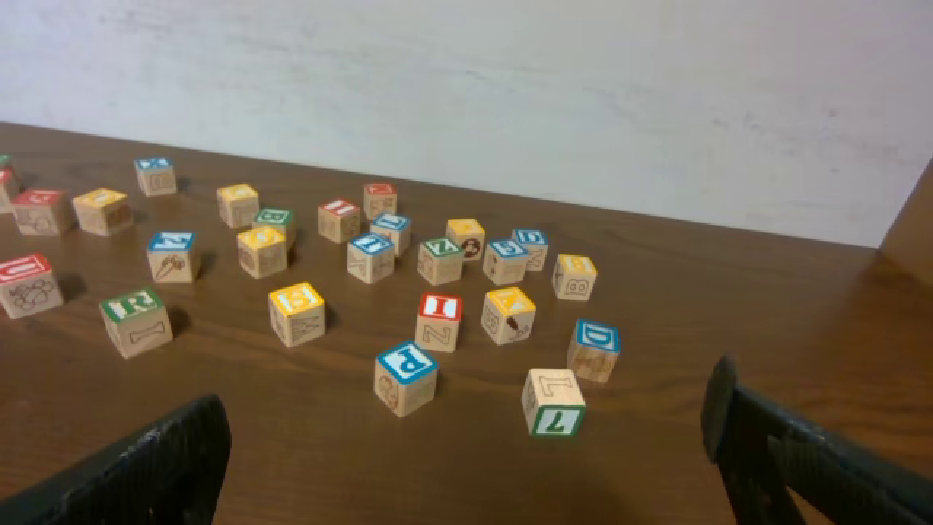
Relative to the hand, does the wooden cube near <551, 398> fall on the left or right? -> right
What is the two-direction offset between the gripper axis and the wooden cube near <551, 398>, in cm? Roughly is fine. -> right: 5, down: 12
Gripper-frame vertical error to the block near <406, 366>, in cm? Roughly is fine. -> down: 11
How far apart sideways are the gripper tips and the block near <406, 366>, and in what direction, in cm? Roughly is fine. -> left: 4
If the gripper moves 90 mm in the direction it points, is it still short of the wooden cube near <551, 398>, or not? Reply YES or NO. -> YES.
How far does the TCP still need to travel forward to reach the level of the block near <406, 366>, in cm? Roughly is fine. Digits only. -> 17
